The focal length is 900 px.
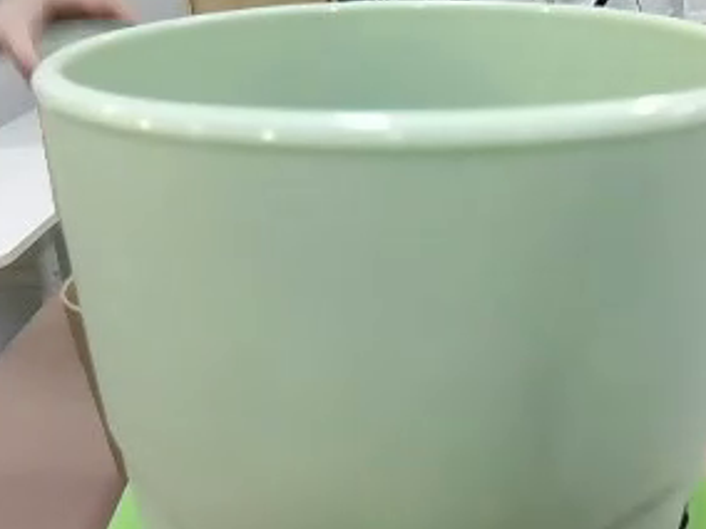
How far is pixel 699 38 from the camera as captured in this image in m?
0.10

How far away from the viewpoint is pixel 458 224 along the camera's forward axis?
2.47 inches

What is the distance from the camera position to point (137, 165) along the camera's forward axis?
67 mm

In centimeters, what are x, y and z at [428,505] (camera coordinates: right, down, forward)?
(0.7, 2.1, 7.7)

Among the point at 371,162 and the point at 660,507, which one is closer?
the point at 371,162

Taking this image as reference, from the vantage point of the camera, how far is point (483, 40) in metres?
0.12

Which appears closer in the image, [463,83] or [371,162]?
[371,162]

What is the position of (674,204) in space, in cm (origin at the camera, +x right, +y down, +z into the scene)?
(2.5, -0.4, 6.7)

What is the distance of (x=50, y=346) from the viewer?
80.4cm

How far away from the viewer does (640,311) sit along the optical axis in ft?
0.23

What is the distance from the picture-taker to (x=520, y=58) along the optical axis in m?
0.12

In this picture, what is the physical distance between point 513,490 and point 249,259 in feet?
0.10

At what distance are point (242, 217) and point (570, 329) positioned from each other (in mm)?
26

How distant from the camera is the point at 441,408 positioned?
71mm

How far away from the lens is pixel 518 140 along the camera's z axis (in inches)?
2.38

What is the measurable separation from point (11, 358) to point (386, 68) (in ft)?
2.43

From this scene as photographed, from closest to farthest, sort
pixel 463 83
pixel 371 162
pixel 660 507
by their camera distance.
pixel 371 162, pixel 660 507, pixel 463 83

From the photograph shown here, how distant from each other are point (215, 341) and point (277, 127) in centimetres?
2.0

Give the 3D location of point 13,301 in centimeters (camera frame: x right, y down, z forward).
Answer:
(-102.3, 12.3, 260.3)

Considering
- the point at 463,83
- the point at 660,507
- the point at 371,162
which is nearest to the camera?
the point at 371,162
